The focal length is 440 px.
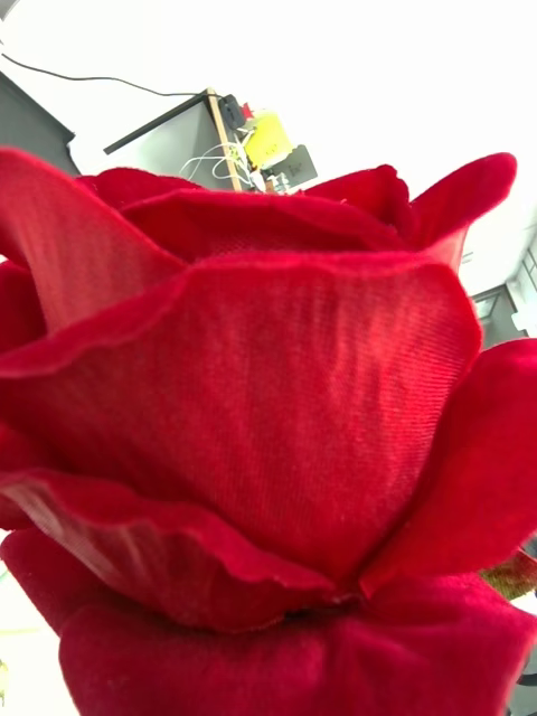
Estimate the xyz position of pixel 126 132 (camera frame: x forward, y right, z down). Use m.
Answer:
(2.074, -0.662, -1.077)

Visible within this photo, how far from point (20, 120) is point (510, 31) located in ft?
7.10

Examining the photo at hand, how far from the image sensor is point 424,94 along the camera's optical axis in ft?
7.23

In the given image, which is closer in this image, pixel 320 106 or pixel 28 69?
pixel 28 69

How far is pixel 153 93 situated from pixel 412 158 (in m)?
1.57

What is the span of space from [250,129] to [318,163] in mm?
578

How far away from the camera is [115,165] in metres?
2.26

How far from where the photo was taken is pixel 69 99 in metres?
1.85

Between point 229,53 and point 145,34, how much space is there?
13.49 inches

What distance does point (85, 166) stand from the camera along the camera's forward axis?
200.2 cm

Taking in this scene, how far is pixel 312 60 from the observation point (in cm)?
191.4

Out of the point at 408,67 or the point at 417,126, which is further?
the point at 417,126

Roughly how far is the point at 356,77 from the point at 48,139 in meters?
1.42

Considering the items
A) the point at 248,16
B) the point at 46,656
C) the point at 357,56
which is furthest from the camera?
the point at 357,56

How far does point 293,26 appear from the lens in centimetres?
175.6

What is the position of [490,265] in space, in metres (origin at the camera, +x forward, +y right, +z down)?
(4.376, 2.252, -0.931)

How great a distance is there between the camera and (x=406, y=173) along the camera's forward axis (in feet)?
9.11

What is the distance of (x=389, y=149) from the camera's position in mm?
2538

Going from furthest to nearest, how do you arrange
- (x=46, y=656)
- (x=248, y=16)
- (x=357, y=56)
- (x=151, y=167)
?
(x=151, y=167) → (x=357, y=56) → (x=248, y=16) → (x=46, y=656)

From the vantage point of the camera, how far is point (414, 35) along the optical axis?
74.71 inches

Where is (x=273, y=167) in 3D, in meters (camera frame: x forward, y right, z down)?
(2.377, 0.041, -1.040)

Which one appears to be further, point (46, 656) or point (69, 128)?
point (69, 128)

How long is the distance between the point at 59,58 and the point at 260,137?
892 millimetres
